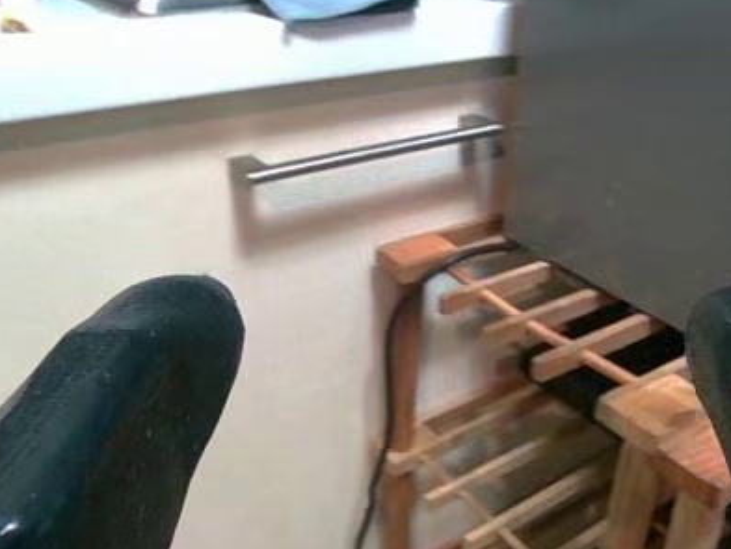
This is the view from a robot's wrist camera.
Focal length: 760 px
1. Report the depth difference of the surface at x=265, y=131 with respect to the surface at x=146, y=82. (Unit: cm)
Roughly 6.2 centimetres farther from the camera.
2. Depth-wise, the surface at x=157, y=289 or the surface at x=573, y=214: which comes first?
The surface at x=157, y=289, I think.
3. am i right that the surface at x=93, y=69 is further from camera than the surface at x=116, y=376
Yes
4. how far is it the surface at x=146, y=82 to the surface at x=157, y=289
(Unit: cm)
Looks like 32.6 centimetres.
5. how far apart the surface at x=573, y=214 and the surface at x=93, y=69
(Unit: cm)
They're about 29.6 centimetres apart.
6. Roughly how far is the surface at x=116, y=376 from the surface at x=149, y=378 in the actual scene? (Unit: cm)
About 0.4 centimetres.
